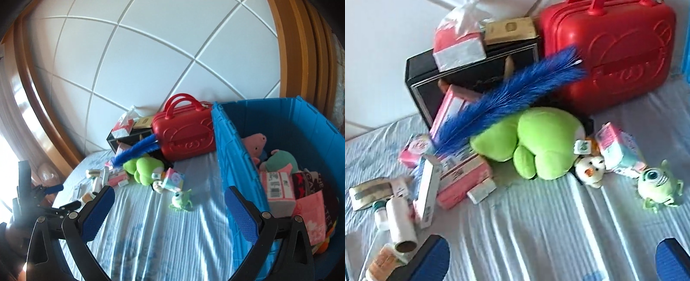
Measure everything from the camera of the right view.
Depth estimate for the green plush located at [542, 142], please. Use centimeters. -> 45.6 centimeters.
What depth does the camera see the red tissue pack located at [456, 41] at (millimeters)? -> 443 millimeters.
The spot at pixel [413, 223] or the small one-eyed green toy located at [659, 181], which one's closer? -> The small one-eyed green toy located at [659, 181].
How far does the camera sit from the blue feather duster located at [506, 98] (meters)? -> 0.466 meters.
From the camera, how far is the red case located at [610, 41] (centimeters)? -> 45.2 centimeters.
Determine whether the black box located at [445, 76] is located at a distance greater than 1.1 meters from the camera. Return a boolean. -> False
